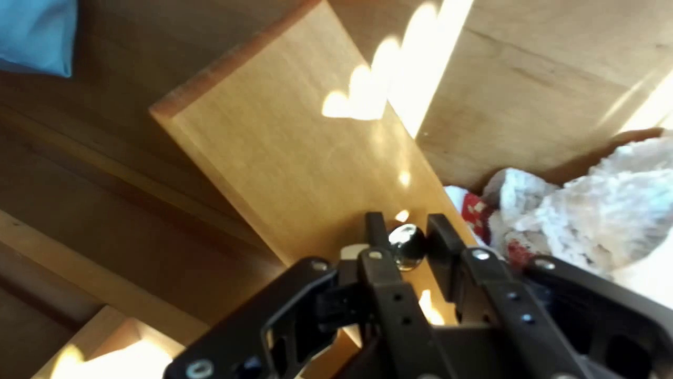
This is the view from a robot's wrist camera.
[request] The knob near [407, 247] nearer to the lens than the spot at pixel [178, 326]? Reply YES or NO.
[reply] YES
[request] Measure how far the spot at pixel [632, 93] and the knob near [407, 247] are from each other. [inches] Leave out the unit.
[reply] 5.6
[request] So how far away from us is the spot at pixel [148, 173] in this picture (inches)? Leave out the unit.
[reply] 17.6
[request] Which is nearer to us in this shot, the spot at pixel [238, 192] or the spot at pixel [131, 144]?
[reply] spot at pixel [238, 192]
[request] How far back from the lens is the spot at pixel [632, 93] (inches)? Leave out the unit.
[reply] 7.7
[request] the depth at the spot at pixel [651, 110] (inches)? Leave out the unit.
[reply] 7.7
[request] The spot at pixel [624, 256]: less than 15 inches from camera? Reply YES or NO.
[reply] YES
